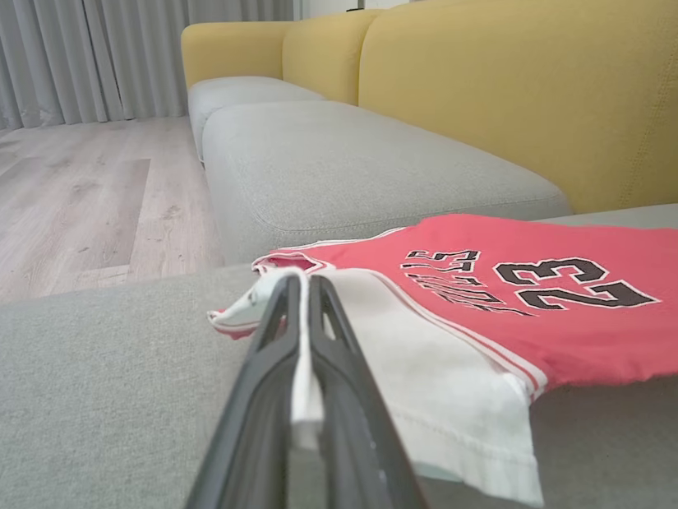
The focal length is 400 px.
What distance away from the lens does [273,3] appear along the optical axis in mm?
3149

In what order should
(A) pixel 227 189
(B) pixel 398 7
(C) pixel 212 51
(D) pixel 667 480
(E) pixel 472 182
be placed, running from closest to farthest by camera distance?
(D) pixel 667 480 → (E) pixel 472 182 → (A) pixel 227 189 → (B) pixel 398 7 → (C) pixel 212 51

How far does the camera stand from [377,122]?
107.3 cm

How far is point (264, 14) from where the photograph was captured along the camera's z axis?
3.155 m

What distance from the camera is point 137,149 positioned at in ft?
7.366

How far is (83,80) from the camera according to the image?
2852 millimetres

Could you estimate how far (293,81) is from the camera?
7.543 feet

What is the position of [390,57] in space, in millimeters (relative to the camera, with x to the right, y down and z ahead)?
(166, -635, 1316)

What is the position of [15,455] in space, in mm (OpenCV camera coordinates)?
(-170, 106, 190)

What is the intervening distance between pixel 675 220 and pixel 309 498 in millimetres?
561

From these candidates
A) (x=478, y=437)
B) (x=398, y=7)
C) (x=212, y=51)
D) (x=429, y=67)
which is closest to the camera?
(x=478, y=437)

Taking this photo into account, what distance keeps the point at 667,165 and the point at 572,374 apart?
671mm

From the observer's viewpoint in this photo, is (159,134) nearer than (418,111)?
No

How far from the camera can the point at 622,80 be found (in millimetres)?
656

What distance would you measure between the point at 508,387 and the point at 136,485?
0.560 feet

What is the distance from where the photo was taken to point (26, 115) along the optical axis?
2.789 meters

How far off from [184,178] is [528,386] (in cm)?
184.5

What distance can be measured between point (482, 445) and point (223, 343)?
188 millimetres

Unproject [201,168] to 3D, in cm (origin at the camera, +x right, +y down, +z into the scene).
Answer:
(-66.5, -41.9, 190.4)

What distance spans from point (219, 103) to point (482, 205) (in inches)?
48.18

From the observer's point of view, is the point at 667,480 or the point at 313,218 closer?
the point at 667,480

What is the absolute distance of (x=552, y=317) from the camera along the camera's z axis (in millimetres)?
239

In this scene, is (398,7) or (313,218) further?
(398,7)
